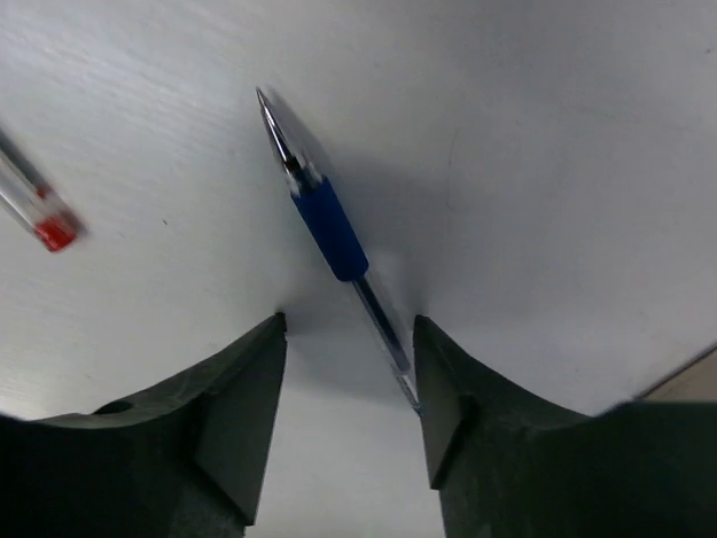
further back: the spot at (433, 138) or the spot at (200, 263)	the spot at (200, 263)
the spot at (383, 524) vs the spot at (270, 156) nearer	the spot at (270, 156)
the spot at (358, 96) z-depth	4.0 in
